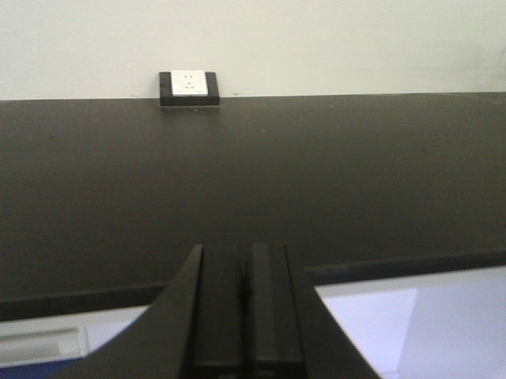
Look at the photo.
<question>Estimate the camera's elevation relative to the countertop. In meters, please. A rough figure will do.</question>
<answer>About 0.25 m.</answer>
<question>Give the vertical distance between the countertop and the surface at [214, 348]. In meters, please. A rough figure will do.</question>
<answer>About 0.19 m.</answer>
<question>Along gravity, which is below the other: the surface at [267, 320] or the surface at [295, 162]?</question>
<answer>The surface at [295, 162].</answer>
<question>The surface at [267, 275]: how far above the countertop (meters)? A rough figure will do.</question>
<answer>About 0.19 m.</answer>
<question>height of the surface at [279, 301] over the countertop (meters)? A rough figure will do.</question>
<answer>About 0.19 m.</answer>
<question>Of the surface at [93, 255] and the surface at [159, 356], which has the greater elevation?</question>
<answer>The surface at [159, 356].</answer>
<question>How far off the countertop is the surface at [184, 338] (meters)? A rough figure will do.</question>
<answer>About 0.19 m.</answer>
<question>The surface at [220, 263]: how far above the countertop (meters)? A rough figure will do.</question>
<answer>About 0.18 m.</answer>
